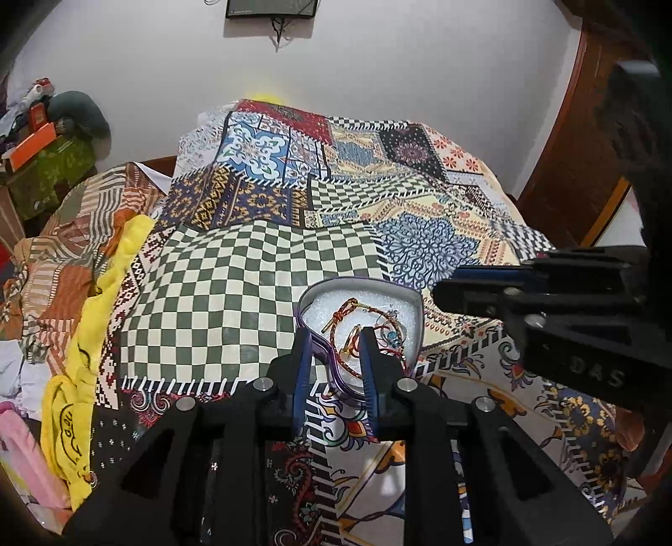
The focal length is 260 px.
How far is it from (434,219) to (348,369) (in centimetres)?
23.0

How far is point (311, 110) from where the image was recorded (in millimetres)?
1149

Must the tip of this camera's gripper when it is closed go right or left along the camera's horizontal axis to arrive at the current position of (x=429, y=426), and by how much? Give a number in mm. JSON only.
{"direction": "right", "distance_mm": 26}

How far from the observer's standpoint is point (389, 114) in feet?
4.07

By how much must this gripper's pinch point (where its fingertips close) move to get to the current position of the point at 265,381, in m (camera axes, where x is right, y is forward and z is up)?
(-0.024, -0.050, -0.003)

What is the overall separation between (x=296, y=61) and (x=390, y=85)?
51.3cm

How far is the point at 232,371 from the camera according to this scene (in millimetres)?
170

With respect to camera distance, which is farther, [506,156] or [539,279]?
[506,156]

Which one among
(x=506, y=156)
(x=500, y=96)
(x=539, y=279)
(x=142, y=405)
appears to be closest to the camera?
(x=539, y=279)

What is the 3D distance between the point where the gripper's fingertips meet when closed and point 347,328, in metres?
0.06

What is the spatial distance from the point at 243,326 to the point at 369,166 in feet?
1.49

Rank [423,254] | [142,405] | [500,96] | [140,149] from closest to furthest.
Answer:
[142,405] < [423,254] < [140,149] < [500,96]

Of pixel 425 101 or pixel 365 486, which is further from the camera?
pixel 425 101

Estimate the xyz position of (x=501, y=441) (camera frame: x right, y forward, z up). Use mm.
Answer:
(46, 49, -48)

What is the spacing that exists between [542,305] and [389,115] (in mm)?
1490

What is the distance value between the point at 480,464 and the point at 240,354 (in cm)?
17.2

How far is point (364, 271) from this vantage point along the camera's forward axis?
250 mm

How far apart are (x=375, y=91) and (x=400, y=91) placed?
145mm

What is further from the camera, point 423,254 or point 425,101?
point 425,101

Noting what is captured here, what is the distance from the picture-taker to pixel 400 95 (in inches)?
45.56

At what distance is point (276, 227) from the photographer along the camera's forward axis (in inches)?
11.54

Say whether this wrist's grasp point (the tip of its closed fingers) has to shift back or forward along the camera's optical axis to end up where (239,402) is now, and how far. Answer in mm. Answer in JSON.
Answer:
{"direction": "back", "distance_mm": 60}

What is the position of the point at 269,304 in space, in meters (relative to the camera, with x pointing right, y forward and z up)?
(-0.057, 0.214, -0.029)

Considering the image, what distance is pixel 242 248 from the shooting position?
242 millimetres

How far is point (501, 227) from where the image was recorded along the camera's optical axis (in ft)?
1.07

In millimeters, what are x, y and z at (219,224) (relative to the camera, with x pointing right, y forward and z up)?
(-149, 302, 59)

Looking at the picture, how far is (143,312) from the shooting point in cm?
18.7
